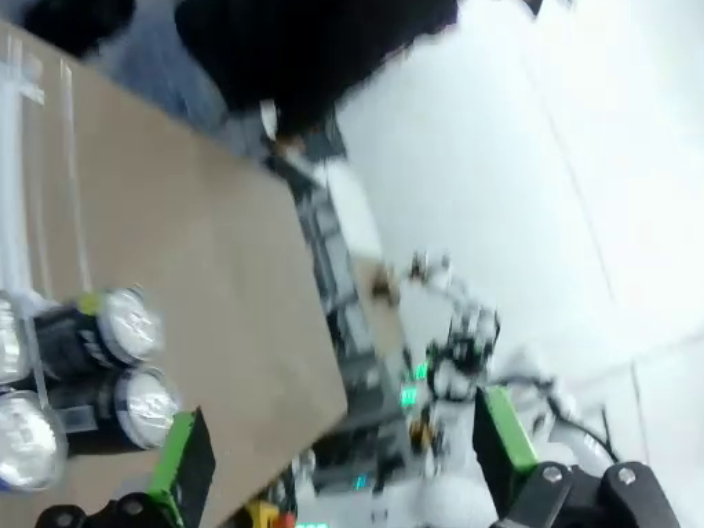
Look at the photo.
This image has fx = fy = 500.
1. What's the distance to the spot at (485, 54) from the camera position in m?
~4.57 m
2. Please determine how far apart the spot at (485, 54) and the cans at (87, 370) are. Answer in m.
~5.03 m
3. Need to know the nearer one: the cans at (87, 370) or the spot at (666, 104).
the cans at (87, 370)
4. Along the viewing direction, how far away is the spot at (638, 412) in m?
~3.77 m
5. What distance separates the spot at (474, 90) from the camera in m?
~4.57 m
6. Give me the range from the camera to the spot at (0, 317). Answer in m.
~0.21 m
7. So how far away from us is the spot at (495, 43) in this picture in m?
~4.55 m
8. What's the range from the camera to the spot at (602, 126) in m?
~4.14 m
